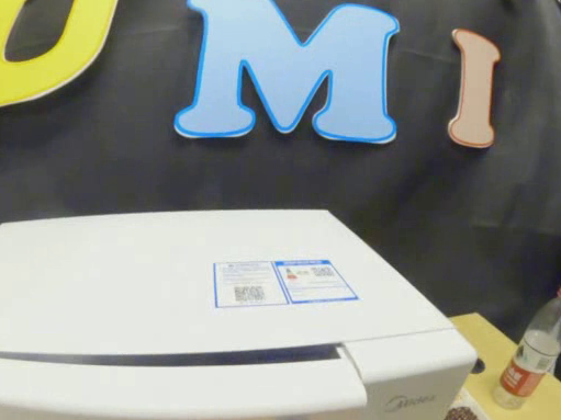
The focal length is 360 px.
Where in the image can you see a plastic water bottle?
(534, 351)

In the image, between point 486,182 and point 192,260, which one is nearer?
point 192,260

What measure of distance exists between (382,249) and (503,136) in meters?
0.427

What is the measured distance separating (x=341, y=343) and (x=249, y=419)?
68 mm

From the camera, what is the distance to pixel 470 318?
26.02 inches

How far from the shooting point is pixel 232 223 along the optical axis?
363 millimetres

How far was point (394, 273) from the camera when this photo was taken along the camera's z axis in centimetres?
25.7

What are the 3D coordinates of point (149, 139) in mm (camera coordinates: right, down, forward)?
(-194, -127, 497)

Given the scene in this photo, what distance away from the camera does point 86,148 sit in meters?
0.465

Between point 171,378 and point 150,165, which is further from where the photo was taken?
point 150,165

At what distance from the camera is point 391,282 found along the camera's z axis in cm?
24.1

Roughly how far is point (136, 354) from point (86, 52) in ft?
1.672

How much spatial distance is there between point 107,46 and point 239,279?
0.477 m

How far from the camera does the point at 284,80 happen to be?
0.534 metres

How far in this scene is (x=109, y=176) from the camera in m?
0.486

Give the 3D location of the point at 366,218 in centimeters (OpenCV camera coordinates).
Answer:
(15.7, 1.5, 63.5)

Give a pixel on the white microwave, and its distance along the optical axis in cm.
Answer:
(119,316), 18.0 cm

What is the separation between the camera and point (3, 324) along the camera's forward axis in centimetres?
15.7
